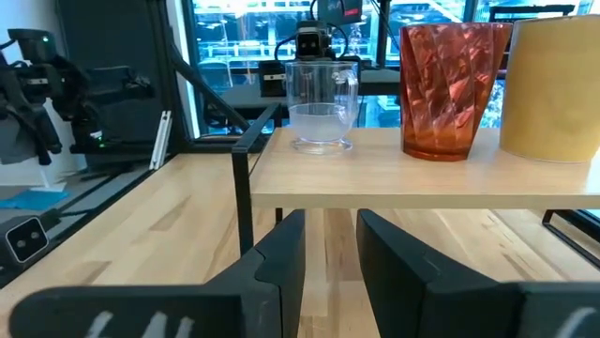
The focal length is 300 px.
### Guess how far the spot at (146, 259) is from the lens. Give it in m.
0.381 m

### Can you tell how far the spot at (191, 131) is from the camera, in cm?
79.9 cm

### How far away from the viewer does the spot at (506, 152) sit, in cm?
29.6 cm

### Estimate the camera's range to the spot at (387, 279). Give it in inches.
3.0 in

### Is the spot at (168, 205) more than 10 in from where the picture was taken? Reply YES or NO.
YES

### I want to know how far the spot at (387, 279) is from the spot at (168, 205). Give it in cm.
51.3 cm

